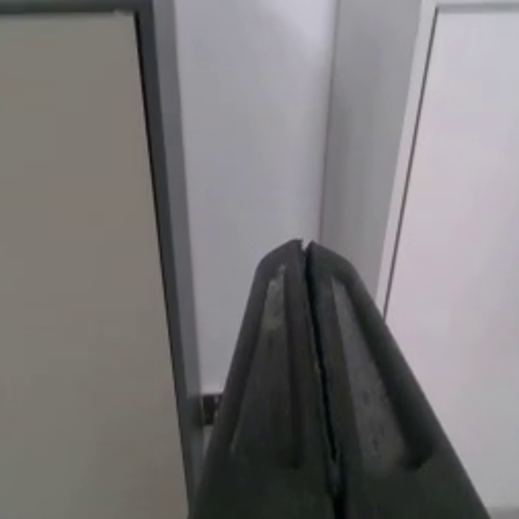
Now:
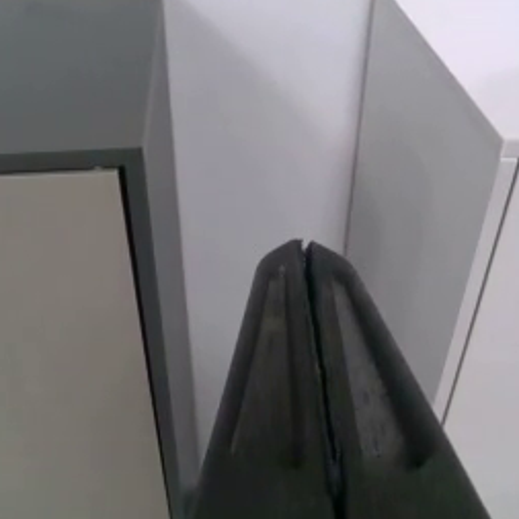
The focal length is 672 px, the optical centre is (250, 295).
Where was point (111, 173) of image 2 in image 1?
[128, 18]
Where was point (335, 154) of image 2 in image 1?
[314, 67]
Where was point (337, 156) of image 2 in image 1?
[316, 69]
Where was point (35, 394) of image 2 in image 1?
[64, 219]
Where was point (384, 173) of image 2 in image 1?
[352, 68]
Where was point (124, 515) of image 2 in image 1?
[133, 345]
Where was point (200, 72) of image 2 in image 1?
out of view
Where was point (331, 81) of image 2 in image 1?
out of view
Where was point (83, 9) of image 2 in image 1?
out of view
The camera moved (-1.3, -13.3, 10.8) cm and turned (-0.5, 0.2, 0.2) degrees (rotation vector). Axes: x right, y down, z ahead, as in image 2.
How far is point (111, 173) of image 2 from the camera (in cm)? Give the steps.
In image 1: (128, 18)
Lens distortion: small
Corrected for the turn = (128, 18) rotated by (0.5, -0.2, -0.2) degrees = (124, 11)
Parallax in y = 11 - 173 = -162 px
Pixels from centre = 11 - 295 = -284 px
Depth = (focal length × move down - pixels from centre × move ahead) / parallax = (672 × (-13.3) - (-284) × 10.8) / (-162) = (-8937.6 - (-3067.2)) / (-162) = -5870.4 / (-162) = 36.2 cm
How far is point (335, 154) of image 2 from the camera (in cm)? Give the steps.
In image 1: (314, 67)
Lens distortion: small
Corrected for the turn = (314, 67) rotated by (0.5, -0.2, -0.2) degrees = (311, 60)
Parallax in y = 60 - 154 = -94 px
Pixels from centre = 60 - 295 = -235 px
Depth = (focal length × move down - pixels from centre × move ahead) / parallax = (672 × (-13.3) - (-235) × 10.8) / (-94) = (-8937.6 - (-2538)) / (-94) = -6399.6 / (-94) = 68.1 cm
